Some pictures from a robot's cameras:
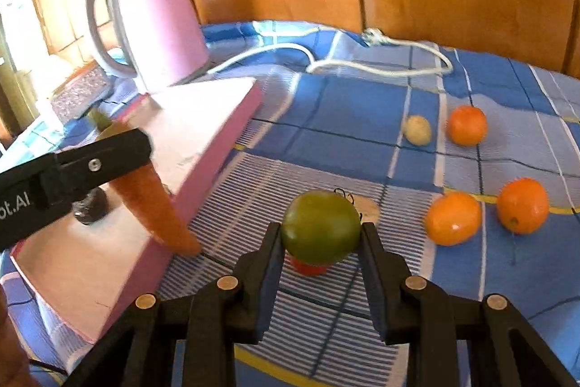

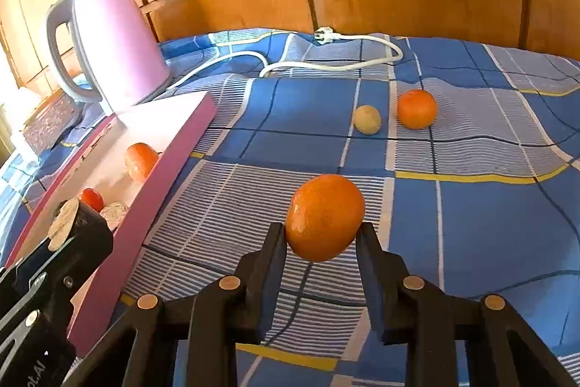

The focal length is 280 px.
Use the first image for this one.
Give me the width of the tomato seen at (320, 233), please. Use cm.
3.4cm.
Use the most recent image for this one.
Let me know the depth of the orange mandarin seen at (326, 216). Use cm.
10.7cm.
